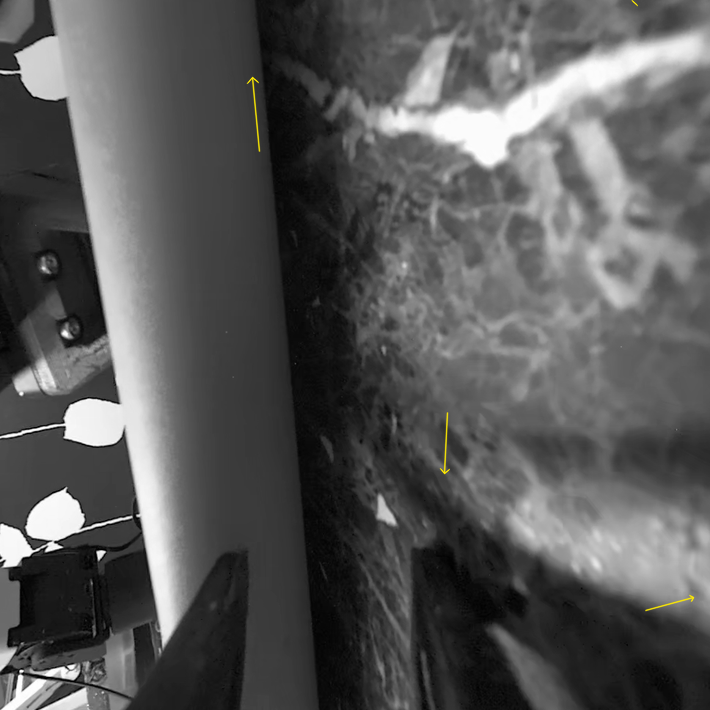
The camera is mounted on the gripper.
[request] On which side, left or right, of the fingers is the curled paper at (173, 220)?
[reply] Left
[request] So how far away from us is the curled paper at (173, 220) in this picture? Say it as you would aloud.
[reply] Nine centimetres
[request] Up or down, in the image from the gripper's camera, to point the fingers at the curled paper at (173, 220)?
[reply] Up
